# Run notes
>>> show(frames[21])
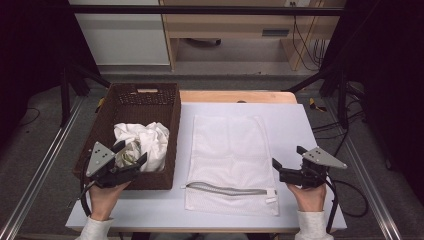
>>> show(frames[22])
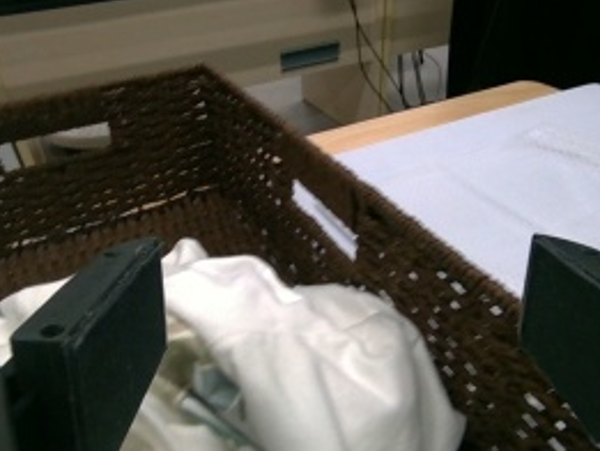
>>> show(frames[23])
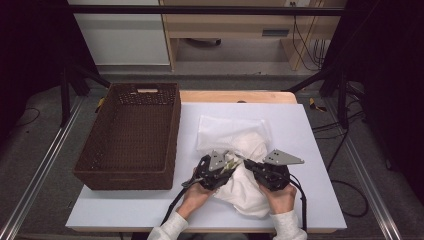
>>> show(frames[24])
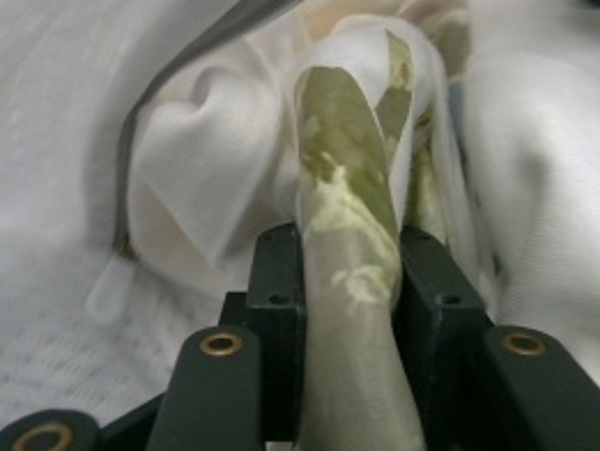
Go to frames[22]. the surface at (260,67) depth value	154.0 centimetres.
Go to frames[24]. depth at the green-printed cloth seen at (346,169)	8.7 centimetres.
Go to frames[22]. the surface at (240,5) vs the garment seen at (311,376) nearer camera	The garment seen at (311,376).
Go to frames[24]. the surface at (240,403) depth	6.0 centimetres.
